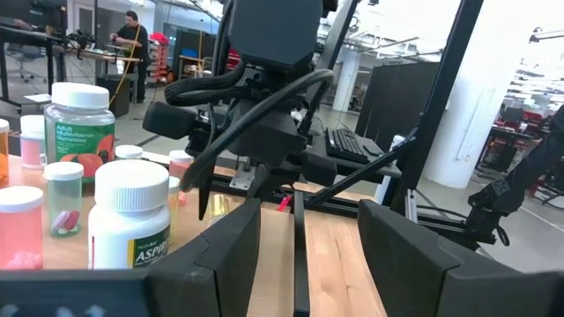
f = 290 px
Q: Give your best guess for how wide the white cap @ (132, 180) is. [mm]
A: Just about 42 mm.
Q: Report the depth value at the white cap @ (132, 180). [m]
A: About 0.174 m.
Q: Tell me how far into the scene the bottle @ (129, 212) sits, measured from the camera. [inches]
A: Roughly 6.9 in from the viewpoint.
